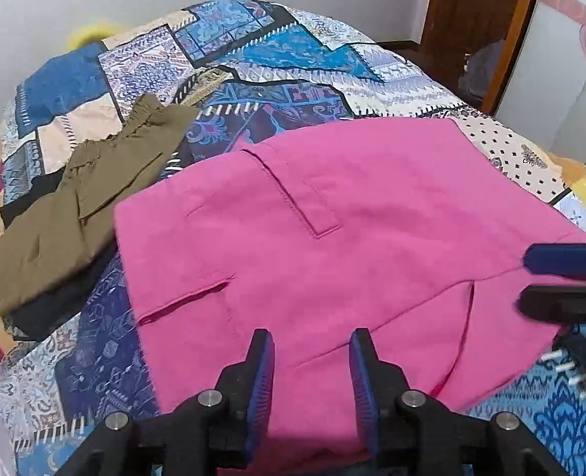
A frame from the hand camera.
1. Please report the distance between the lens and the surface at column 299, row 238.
Maybe 15.2 cm.
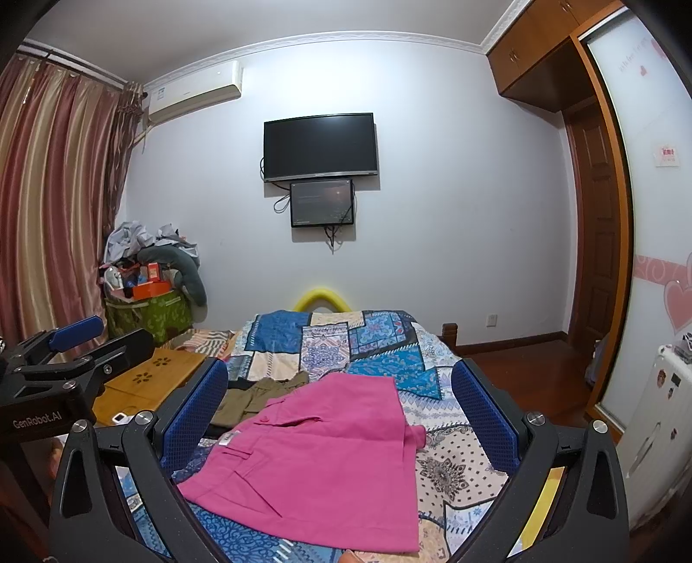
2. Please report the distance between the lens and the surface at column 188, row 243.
Maybe 172.8 cm.
